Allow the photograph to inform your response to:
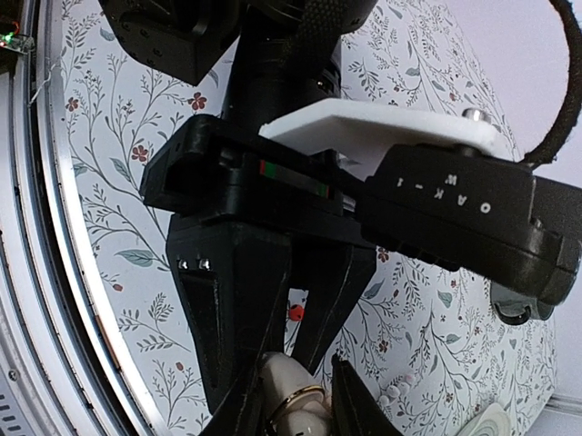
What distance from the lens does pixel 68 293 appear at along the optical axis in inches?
8.62

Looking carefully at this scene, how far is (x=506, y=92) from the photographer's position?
483 millimetres

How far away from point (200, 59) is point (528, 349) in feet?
2.21

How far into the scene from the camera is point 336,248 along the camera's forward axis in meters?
0.12

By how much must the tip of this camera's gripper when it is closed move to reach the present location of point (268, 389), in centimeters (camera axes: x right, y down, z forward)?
(-0.9, 0.6, 0.0)

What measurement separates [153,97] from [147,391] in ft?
0.90

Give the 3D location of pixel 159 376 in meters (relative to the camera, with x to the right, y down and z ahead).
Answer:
(-0.117, 0.142, 0.231)

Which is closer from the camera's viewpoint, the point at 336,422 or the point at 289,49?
the point at 336,422

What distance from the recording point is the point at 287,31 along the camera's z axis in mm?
112

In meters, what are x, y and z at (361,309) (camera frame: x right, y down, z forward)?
(0.073, 0.099, 0.313)

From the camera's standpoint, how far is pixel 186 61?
0.444 feet

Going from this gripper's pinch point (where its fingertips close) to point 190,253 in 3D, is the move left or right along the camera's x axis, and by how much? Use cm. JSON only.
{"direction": "left", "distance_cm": 3.9}

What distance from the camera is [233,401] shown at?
69mm

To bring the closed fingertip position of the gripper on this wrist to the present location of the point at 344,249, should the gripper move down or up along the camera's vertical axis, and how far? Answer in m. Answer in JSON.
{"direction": "up", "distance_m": 0.040}

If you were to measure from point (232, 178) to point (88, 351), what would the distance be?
0.809 ft

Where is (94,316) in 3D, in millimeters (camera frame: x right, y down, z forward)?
(-173, 88, 223)

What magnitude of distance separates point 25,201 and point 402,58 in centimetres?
50.6

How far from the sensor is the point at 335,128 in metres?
0.08

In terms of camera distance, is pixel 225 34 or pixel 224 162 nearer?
pixel 224 162

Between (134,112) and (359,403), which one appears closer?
(359,403)

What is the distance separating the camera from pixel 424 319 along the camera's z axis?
1.128 feet

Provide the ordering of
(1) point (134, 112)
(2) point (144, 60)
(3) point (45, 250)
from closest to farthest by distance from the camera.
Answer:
(2) point (144, 60), (3) point (45, 250), (1) point (134, 112)

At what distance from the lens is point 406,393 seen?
31.9 centimetres

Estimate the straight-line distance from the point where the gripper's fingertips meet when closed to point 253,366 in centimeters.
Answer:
1.5

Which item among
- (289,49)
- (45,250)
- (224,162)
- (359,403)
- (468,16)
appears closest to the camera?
(359,403)

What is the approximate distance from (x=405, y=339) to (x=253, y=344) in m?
0.29

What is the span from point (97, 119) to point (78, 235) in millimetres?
110
